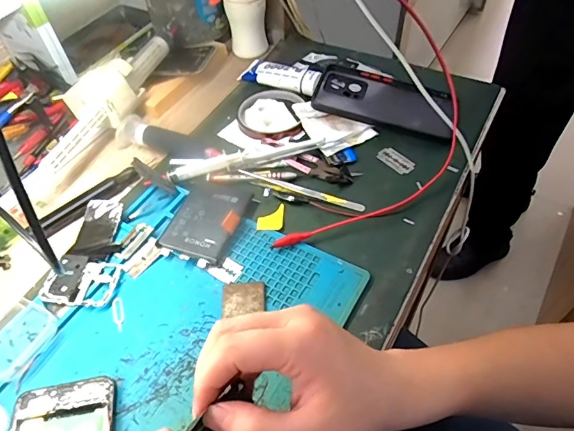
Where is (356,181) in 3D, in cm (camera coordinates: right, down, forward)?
(7.3, -3.5, 45.2)

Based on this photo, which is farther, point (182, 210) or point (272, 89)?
point (272, 89)

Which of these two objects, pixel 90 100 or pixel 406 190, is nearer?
pixel 406 190

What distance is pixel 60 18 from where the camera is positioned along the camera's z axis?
2.401 ft

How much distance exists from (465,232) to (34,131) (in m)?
0.524

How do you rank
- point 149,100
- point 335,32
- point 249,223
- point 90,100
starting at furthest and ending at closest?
point 335,32 > point 149,100 > point 90,100 > point 249,223

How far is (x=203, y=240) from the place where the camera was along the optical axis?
0.405 metres

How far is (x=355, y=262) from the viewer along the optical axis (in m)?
0.389

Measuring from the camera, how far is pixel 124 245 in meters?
0.413

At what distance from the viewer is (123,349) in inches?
13.77

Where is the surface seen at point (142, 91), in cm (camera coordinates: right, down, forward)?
(-17.2, -14.6, 52.7)

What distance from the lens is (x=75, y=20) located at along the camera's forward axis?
735 millimetres

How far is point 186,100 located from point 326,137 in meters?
0.194

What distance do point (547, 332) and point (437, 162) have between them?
19.8 centimetres

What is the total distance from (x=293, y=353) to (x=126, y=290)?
0.214 m

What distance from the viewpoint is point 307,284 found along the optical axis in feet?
1.247

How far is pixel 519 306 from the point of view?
1174 millimetres

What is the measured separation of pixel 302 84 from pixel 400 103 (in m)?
0.121

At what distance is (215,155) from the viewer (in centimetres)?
47.3

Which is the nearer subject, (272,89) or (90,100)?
(90,100)

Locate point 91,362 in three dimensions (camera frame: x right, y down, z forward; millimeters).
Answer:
(-156, 118, 343)

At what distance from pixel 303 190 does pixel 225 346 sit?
0.241m

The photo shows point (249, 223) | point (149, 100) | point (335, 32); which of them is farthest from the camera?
point (335, 32)
